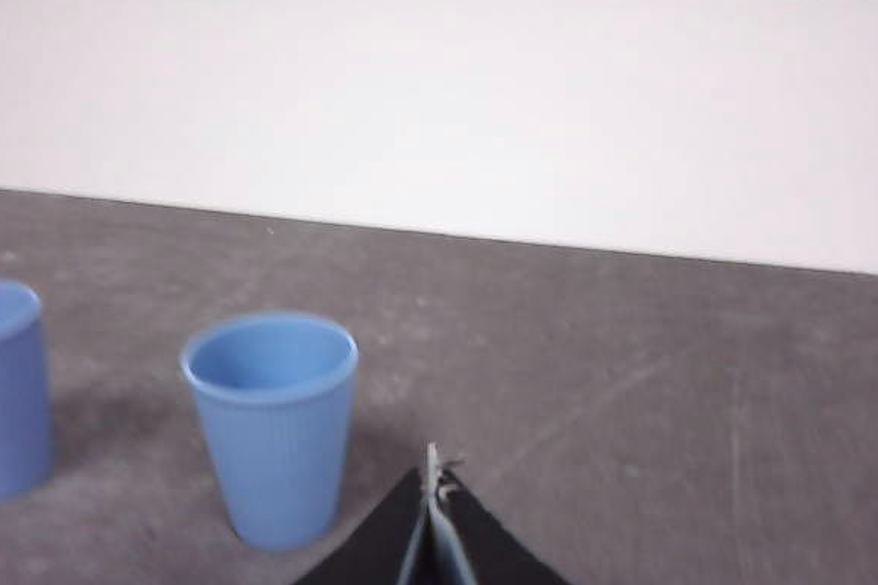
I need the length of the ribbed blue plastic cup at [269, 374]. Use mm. 123 mm
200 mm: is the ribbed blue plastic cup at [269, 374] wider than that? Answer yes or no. no
